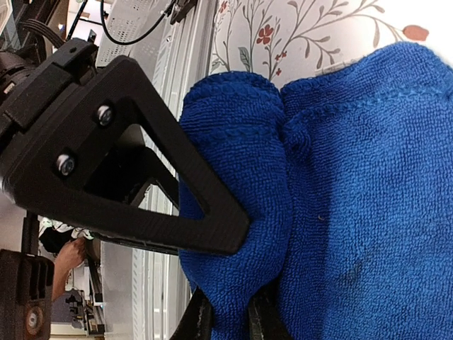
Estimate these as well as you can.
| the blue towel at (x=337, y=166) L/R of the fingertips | Right |
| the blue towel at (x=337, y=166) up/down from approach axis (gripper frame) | Up: 5.3 centimetres |
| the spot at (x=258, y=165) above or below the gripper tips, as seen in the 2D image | Above |
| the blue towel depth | 8.3 centimetres |
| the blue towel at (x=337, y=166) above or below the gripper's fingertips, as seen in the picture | Above |
